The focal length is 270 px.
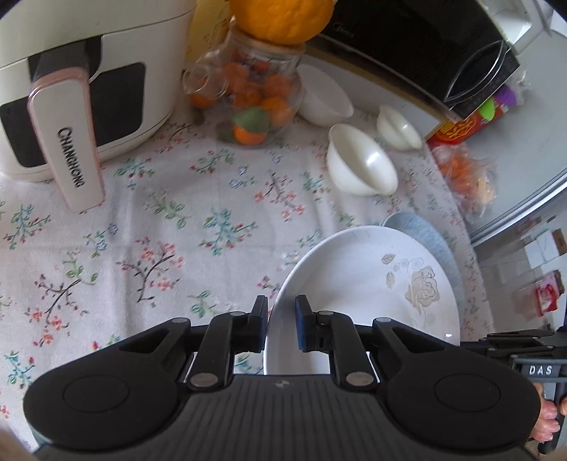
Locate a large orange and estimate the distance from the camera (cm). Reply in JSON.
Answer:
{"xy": [279, 17], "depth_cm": 15.3}

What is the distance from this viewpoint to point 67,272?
6.16 inches

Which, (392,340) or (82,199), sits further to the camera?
(82,199)

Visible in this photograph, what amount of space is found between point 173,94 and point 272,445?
0.27 metres

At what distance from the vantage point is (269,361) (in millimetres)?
130

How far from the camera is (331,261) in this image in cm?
18.3

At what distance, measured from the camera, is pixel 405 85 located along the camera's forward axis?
47.0 centimetres

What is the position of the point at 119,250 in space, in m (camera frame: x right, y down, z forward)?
(-0.130, 0.008, 0.183)

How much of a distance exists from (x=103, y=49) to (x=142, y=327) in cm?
19.9

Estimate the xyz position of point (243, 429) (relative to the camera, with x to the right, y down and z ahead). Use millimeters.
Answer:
(-8, 38, 43)

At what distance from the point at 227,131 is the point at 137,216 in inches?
5.25

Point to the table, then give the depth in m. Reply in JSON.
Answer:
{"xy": [149, 248], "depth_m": 0.196}

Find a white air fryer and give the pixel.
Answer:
(71,92)

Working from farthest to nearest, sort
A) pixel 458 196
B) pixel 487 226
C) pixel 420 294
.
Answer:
pixel 487 226 → pixel 458 196 → pixel 420 294

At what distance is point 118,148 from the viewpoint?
0.20 m

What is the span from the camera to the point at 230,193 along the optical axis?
25.0 centimetres

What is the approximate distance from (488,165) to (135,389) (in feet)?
3.11

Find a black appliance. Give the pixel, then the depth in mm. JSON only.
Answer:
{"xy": [418, 46], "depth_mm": 314}

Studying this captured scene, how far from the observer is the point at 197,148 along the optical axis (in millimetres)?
257

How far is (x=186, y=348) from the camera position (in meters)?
0.08

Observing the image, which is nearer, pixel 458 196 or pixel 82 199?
pixel 82 199
